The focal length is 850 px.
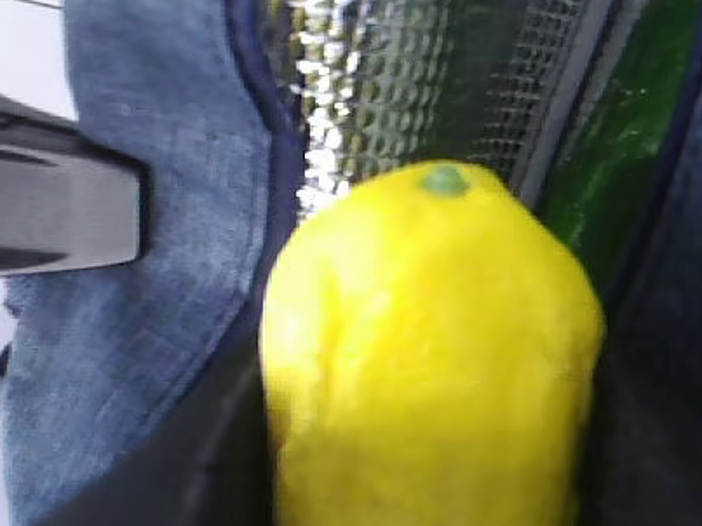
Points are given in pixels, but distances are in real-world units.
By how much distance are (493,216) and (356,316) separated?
0.065 ft

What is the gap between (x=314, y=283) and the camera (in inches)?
3.66

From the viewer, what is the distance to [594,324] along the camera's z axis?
100mm

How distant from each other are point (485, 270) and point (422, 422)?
1.7cm

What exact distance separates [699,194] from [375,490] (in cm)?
5.3

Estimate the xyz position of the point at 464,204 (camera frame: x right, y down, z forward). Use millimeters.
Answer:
(13, -7, 95)

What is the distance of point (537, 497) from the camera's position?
95mm

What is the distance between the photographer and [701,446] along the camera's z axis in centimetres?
8.5

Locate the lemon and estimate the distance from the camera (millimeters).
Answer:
(431, 415), 90 millimeters

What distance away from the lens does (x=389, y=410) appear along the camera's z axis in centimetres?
9.0

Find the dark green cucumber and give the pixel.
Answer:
(636, 121)

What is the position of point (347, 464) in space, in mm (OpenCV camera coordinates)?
(0, 21, 93)

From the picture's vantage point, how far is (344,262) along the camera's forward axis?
92 millimetres

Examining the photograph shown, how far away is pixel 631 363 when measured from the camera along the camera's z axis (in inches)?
4.08

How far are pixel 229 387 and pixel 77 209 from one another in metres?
0.063

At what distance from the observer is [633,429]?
9.0 cm
